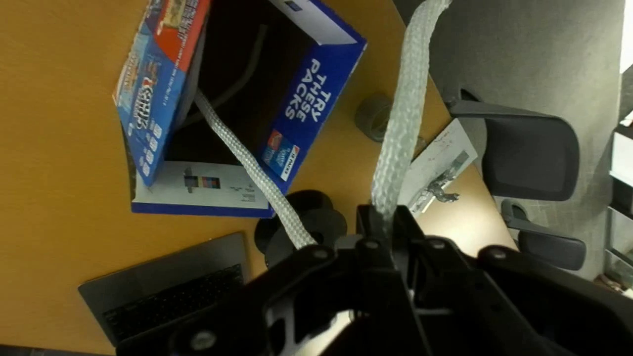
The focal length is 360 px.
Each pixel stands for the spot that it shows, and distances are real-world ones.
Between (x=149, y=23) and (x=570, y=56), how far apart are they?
304.2 cm

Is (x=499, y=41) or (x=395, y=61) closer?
(x=395, y=61)

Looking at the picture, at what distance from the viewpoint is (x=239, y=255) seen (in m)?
0.809

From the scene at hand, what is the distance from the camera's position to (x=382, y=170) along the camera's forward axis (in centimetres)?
15.8

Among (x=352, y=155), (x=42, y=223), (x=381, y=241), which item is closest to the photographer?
(x=381, y=241)

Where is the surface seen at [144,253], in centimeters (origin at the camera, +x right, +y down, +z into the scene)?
(-32.9, 14.1, 69.1)

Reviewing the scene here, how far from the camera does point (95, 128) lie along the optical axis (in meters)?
0.515

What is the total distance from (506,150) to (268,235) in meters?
0.741

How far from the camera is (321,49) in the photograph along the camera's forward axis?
16.68 inches

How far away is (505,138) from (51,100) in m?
1.022

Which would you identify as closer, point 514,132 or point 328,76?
point 328,76

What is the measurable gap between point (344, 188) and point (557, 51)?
8.062ft

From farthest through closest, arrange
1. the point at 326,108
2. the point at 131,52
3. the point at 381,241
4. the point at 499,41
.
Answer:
the point at 499,41 > the point at 131,52 > the point at 326,108 > the point at 381,241

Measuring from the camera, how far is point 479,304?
0.089 metres

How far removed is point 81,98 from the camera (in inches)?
19.10

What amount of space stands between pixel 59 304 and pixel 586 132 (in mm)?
4072

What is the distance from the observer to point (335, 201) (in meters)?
0.858

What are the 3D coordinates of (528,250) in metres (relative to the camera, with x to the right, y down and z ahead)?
(0.963, 0.324, 1.654)

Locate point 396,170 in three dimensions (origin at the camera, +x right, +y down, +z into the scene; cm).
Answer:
(3.4, -0.4, 15.5)

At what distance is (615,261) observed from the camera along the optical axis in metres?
5.848

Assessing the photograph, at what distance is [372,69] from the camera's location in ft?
2.219

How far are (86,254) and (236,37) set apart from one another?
0.453m

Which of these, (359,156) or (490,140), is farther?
(490,140)
